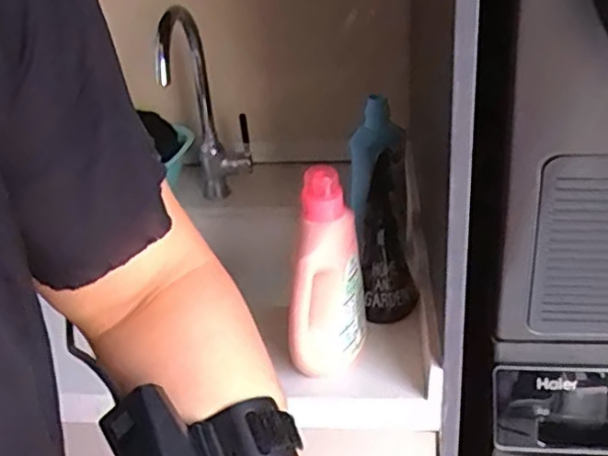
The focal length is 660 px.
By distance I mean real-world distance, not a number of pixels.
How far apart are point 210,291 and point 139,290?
4.0 cm

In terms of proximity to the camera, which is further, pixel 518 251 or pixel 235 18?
pixel 235 18

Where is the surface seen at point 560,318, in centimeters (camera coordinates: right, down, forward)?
(25.9, 9.1, 66.0)

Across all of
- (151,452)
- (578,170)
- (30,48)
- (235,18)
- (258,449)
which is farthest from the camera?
(235,18)

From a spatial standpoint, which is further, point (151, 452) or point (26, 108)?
point (151, 452)

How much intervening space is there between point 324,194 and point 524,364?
0.278 metres

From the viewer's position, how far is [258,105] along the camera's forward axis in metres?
1.400

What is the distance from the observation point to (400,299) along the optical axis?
834 mm

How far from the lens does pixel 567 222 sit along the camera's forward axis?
612 millimetres

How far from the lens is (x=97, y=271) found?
308 mm

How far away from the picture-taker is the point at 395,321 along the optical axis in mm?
830

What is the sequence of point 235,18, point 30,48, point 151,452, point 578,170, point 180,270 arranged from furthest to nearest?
1. point 235,18
2. point 578,170
3. point 180,270
4. point 151,452
5. point 30,48

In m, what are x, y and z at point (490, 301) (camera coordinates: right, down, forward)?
(0.192, 0.075, 0.674)

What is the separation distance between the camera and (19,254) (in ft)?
0.831

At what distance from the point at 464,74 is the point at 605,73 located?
122mm

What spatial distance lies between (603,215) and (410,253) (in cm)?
33.9

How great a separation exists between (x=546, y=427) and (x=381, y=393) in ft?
0.594

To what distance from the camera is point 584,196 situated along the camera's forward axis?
1.951 ft

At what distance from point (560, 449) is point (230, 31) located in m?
1.064

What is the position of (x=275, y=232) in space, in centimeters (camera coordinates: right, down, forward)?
(-5.0, 0.7, 116.6)

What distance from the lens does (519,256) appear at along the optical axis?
0.634 m

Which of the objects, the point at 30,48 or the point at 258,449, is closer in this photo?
the point at 30,48

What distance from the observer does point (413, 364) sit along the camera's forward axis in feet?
2.559
